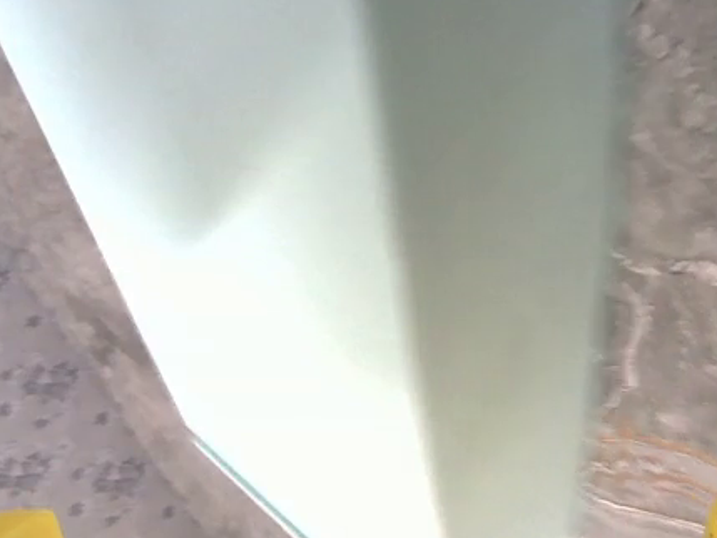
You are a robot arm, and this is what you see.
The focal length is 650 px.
1. is pixel (x=284, y=258) further away than 2 in from cam
Answer yes or no.
Yes
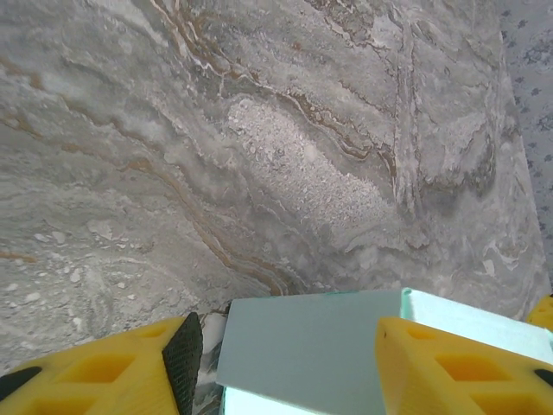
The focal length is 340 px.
2. is pixel (x=165, y=50) further away than 3.8 in from cam
Answer yes or no.
Yes
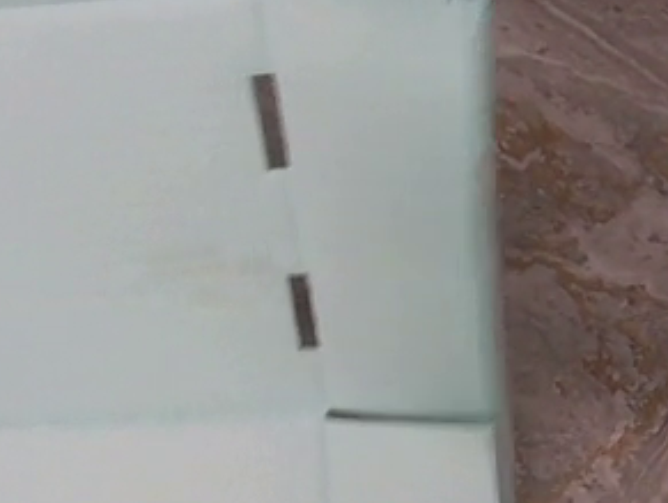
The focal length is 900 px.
3. is pixel (x=545, y=83) further away than 20 in from cam
Answer yes or no.
No
